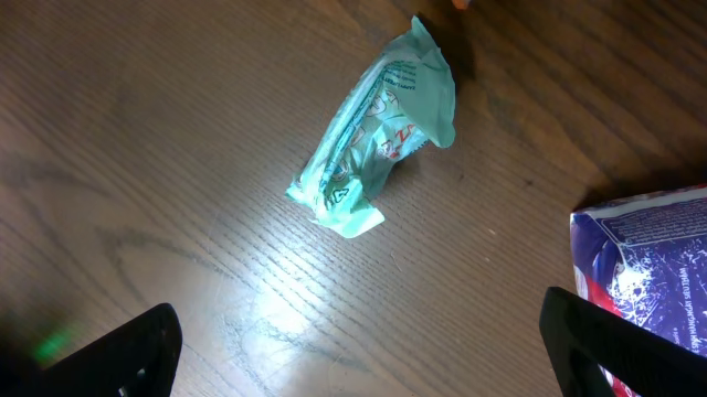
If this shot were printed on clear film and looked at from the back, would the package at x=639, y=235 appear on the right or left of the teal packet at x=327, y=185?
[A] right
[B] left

B

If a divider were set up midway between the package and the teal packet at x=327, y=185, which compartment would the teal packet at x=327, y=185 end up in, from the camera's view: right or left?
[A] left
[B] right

A

